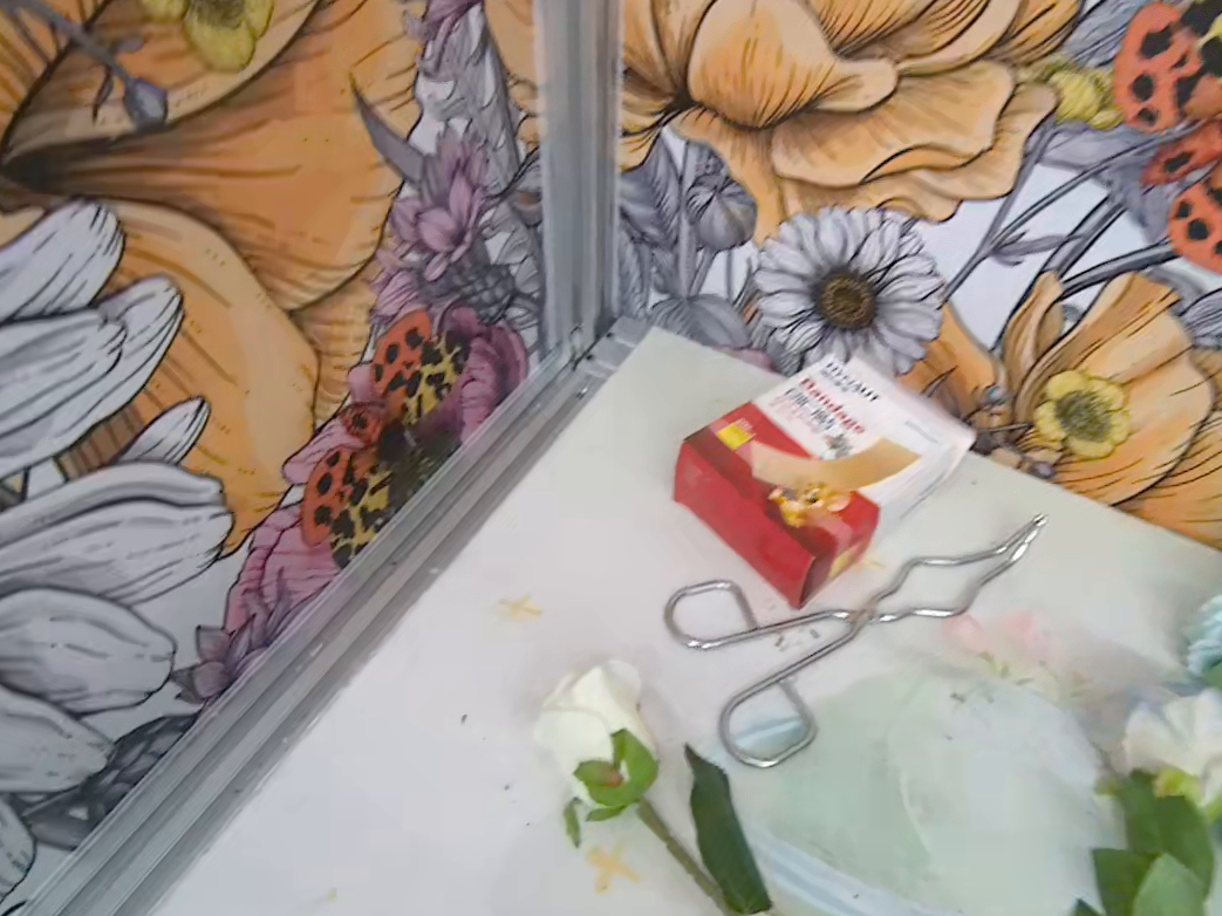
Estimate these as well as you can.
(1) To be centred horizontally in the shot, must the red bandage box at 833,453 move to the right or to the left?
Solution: left
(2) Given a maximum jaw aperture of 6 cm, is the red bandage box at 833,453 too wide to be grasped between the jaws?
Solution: yep
